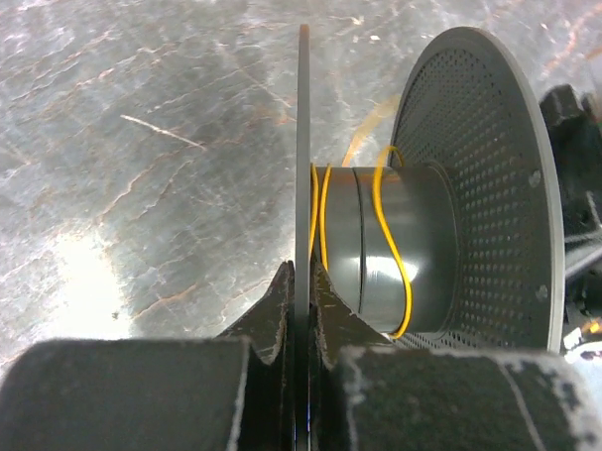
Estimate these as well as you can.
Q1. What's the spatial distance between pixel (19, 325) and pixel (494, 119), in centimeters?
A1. The distance is about 33.5cm.

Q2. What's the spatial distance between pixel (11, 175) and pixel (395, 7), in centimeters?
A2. The distance is about 38.3cm.

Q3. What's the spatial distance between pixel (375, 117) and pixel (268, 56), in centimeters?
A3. The distance is about 12.4cm.

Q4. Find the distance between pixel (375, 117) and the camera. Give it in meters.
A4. Around 0.399m.

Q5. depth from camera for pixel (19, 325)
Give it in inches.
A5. It's about 11.4in away.

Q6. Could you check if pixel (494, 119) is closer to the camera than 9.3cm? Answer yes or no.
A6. No.

